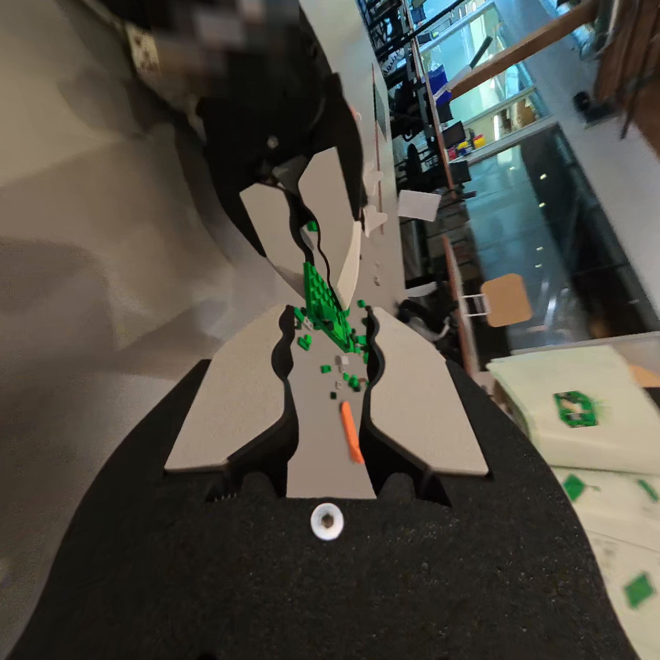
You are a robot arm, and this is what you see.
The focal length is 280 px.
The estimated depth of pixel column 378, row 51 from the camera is 3.70m.
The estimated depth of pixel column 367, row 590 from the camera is 0.04m.
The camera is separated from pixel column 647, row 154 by 3.53m.
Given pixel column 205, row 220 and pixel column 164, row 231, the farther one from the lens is pixel column 205, row 220.
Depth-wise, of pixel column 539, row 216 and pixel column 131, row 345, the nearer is pixel column 131, row 345.
